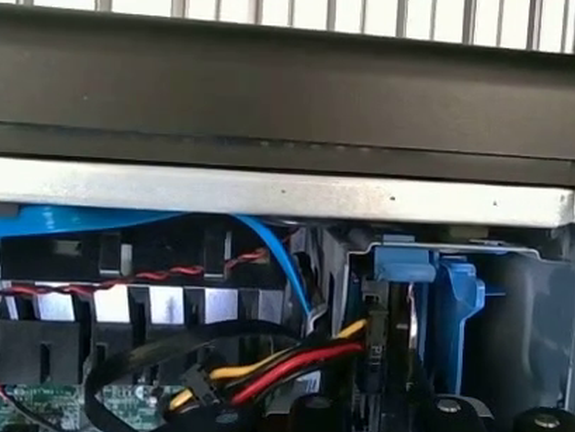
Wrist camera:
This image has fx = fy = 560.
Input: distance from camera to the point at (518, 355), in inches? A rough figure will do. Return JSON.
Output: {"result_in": 8}
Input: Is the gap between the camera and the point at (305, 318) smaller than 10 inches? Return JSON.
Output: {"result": true}
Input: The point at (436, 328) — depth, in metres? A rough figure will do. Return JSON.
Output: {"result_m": 0.20}
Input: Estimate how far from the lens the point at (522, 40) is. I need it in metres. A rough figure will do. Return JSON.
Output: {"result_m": 0.31}
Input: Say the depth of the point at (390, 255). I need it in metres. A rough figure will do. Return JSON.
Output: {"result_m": 0.16}
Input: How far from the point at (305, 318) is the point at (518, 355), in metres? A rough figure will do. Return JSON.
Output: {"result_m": 0.08}
